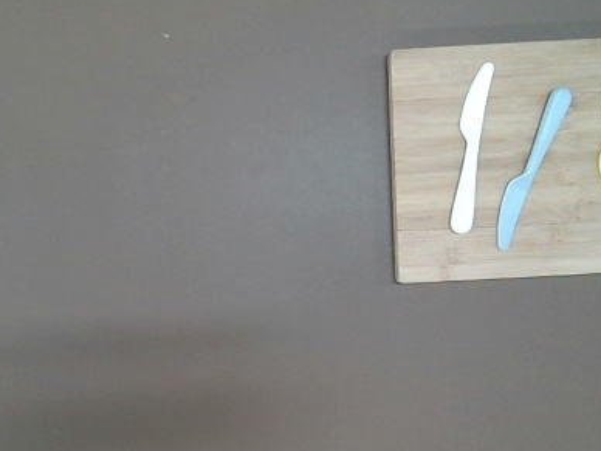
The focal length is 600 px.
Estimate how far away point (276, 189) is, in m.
0.636
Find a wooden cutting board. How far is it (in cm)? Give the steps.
Pixel: (581, 225)
Opposite edges: (549, 42), (561, 273)
Size in pixels = √((561 - 549)² + (273 - 42)²) = 231 px
True size ≈ 23.9 cm
Depth = focal length × true size / size in pixels = 600 × 23.9 / 231 = 62.1 cm
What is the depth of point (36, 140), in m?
0.631
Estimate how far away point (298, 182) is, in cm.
63.5
